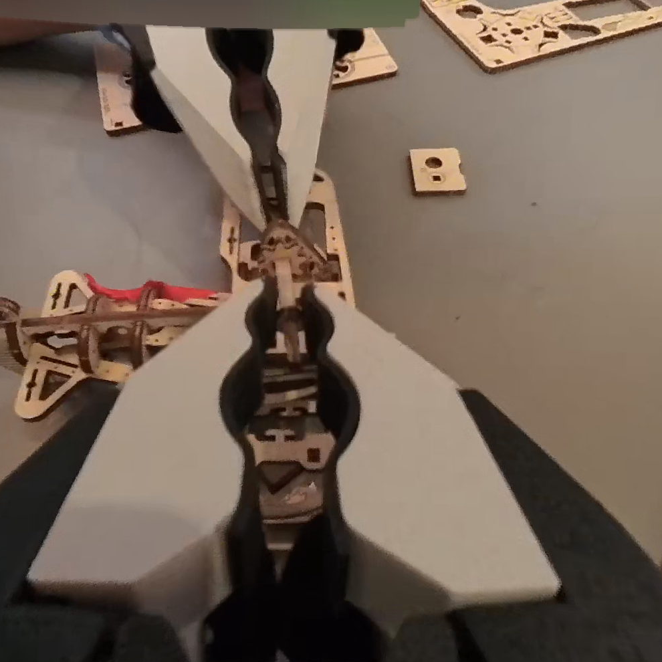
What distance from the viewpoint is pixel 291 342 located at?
0.15 metres

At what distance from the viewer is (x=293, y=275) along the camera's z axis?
167 mm

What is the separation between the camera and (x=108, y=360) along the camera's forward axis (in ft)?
0.57

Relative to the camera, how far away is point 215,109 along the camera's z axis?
0.17 metres
